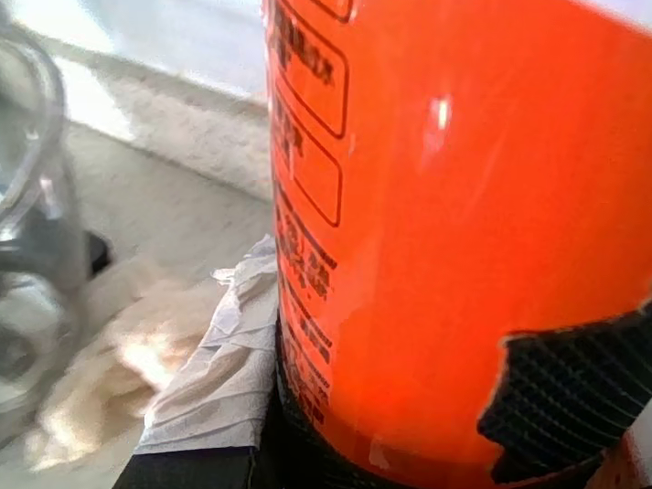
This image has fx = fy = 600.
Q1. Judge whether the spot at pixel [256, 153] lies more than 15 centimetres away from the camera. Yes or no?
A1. Yes.

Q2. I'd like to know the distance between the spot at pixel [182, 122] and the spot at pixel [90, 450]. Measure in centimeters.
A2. That's roughly 15.2 centimetres.

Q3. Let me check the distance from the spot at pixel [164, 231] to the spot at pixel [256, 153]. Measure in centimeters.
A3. About 5.9 centimetres, straight-line.

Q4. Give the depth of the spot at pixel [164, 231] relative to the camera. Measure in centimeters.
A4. Around 28.8 centimetres.

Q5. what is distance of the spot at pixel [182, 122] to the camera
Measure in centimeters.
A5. 29.0 centimetres, roughly.

